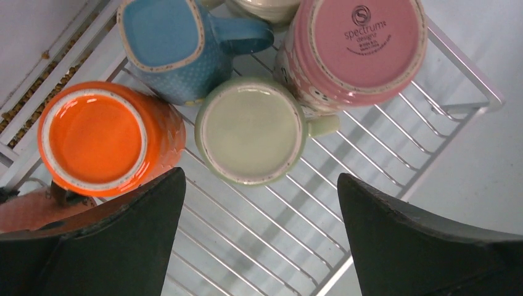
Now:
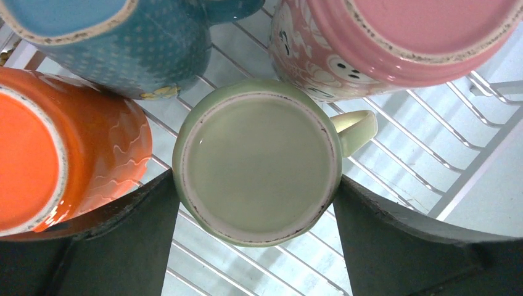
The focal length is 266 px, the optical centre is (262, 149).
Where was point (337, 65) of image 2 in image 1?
[315, 92]
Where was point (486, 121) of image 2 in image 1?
[438, 133]
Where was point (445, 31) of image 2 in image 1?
[373, 76]
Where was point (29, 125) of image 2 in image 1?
[126, 118]
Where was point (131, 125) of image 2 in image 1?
[175, 122]
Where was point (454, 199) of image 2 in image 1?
[409, 190]
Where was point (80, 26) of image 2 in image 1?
[169, 61]
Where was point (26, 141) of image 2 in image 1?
[123, 128]
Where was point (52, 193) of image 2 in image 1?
[136, 161]
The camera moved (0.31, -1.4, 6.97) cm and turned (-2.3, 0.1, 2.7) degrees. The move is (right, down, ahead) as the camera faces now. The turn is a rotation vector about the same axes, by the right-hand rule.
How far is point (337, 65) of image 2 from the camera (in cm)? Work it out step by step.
Match in image 1: (315, 92)
Lens distortion: small
Without the rotation = (315, 92) rotated by (2.3, -0.1, -2.7) degrees = (312, 78)
Disparity in x = 312 - 337 = -25 px
Pixels from centre = 312 - 262 = 50 px
Depth = (focal length * move right - pixels from centre * move ahead) / disparity = (266 * 0.31 - 50 * 6.97) / (-25) = (82.46 - 348.5) / (-25) = -266.04 / (-25) = 10.6 cm
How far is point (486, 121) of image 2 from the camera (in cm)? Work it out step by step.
Match in image 1: (438, 133)
Lens distortion: small
Without the rotation = (438, 133) rotated by (2.3, -0.1, -2.7) degrees = (437, 114)
Disparity in x = 437 - 486 = -49 px
Pixels from centre = 437 - 262 = 175 px
Depth = (focal length * move right - pixels from centre * move ahead) / disparity = (266 * 0.31 - 175 * 6.97) / (-49) = (82.46 - 1219.75) / (-49) = -1137.29 / (-49) = 23.2 cm
